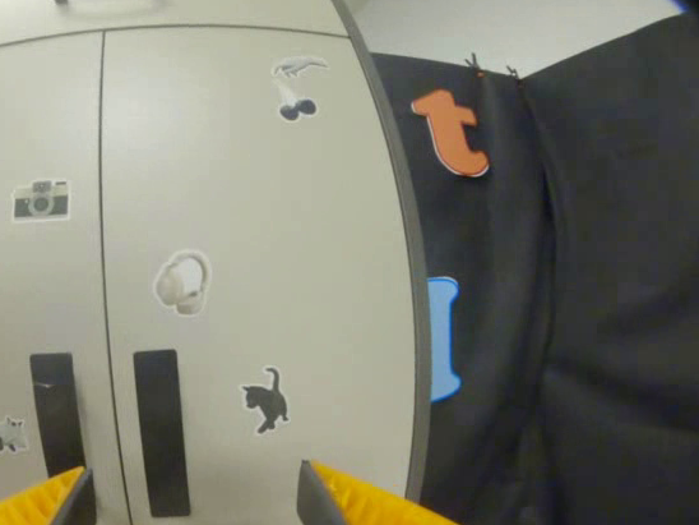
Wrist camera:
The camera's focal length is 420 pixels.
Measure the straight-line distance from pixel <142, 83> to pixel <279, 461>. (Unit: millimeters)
It's about 367 mm.

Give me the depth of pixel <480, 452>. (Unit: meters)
That's 0.876 m.

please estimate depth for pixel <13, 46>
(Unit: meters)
About 0.240 m from the camera.

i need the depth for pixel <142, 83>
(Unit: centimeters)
The depth is 28.4 cm.

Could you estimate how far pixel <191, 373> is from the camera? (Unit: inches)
It's roughly 10.2 in from the lens.

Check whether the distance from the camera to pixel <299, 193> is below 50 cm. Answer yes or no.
yes

